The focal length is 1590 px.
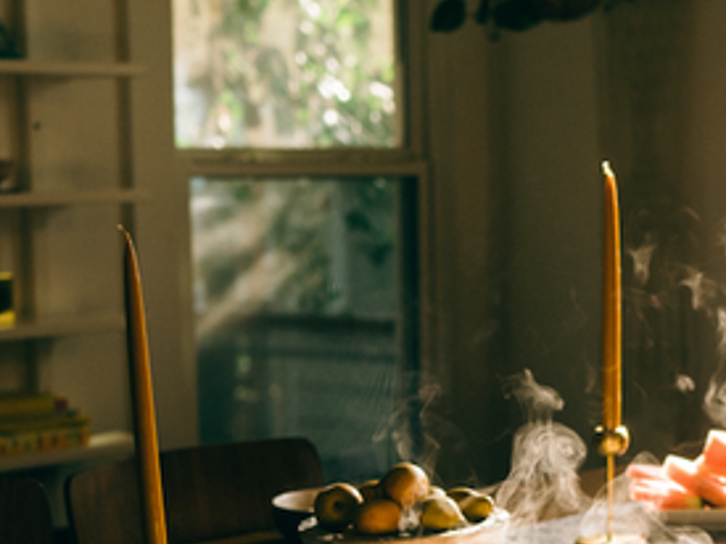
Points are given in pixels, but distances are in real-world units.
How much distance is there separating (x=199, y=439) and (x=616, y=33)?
1.48 meters

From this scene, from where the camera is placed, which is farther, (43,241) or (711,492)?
(43,241)

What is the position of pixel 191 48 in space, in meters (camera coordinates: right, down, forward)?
(-0.41, -0.53, 3.93)

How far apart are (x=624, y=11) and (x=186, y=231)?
1.25 metres

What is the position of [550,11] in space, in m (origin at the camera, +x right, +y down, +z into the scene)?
(0.43, -0.59, 3.65)

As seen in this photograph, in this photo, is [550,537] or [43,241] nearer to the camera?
[550,537]

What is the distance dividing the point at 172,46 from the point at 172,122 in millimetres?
179

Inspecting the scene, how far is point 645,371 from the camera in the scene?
4104 mm

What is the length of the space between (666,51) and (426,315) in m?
0.97

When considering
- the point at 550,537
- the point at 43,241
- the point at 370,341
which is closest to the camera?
the point at 550,537

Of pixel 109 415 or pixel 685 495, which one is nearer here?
pixel 685 495

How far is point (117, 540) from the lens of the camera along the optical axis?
7.59 ft

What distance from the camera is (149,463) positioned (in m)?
1.51

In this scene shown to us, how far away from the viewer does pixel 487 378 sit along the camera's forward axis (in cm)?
454

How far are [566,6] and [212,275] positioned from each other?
109 centimetres

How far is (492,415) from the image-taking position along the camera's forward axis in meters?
4.54

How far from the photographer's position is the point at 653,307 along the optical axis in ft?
13.8

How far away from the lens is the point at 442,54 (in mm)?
4414

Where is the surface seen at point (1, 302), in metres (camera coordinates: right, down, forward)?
(-0.74, 0.07, 3.37)

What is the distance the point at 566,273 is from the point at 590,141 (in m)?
0.37

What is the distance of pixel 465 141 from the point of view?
14.6 ft

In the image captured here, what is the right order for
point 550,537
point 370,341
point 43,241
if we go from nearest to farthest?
1. point 550,537
2. point 43,241
3. point 370,341

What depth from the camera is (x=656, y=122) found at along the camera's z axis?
4.07 m
